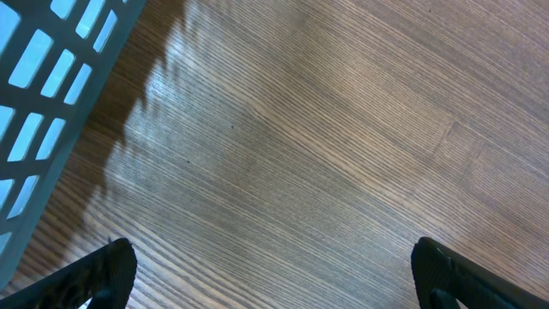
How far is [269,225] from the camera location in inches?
9.06

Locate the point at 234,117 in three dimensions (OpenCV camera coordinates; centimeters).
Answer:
(-3.3, -3.2, 23.1)

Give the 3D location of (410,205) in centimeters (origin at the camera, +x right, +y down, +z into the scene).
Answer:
(12.1, 4.5, 24.6)

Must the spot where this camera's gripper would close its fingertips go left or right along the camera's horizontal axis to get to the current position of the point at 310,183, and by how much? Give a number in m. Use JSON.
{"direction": "right", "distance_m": 0.031}

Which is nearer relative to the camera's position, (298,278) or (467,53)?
(298,278)

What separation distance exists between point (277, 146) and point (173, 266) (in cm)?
12.7

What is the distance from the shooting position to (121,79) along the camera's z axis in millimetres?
221

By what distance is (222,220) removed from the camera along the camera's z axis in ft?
0.741

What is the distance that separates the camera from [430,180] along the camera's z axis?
0.250 meters

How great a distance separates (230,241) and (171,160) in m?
0.081

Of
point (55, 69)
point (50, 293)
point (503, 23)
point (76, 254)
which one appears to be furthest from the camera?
point (503, 23)

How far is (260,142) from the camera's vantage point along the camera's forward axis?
0.232 metres

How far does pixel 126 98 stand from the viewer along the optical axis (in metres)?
0.221

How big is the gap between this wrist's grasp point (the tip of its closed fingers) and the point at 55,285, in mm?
59

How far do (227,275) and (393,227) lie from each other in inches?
5.79

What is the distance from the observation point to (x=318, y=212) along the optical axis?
0.236 metres

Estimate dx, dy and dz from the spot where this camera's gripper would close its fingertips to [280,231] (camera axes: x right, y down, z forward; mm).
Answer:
(6, 29, 136)

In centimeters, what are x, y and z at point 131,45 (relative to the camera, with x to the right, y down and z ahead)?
(-11.6, -8.9, 22.3)

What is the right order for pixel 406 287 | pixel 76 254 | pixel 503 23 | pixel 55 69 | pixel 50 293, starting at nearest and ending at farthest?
1. pixel 50 293
2. pixel 55 69
3. pixel 76 254
4. pixel 406 287
5. pixel 503 23

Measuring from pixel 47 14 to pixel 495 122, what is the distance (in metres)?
0.340

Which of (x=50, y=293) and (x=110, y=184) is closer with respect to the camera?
(x=50, y=293)

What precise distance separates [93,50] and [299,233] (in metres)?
0.195

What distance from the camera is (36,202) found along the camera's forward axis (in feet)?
0.611

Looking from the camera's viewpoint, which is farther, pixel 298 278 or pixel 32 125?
pixel 298 278

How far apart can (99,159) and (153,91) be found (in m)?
0.068

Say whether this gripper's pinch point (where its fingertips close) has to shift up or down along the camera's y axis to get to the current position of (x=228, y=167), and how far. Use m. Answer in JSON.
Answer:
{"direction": "up", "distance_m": 0.024}

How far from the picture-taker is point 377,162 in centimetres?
24.4
